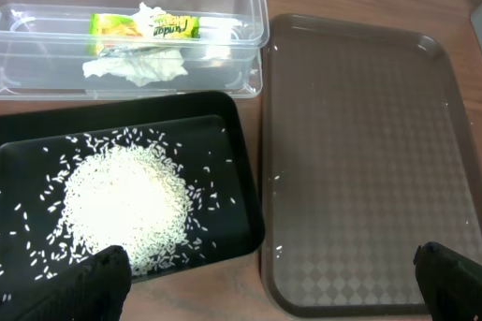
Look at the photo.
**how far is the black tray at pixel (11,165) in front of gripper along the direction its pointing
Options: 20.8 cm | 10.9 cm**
20.8 cm

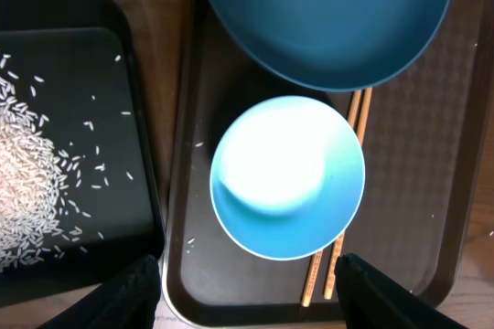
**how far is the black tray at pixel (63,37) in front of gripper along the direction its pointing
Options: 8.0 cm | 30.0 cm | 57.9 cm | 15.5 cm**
15.5 cm

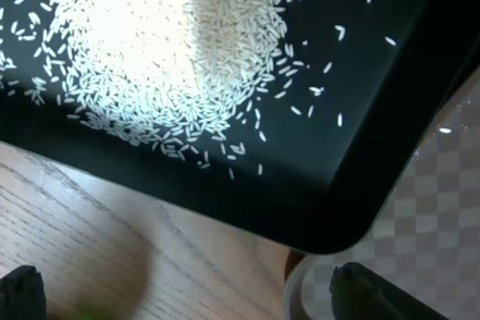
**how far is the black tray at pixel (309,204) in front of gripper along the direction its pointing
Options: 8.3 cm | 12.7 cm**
12.7 cm

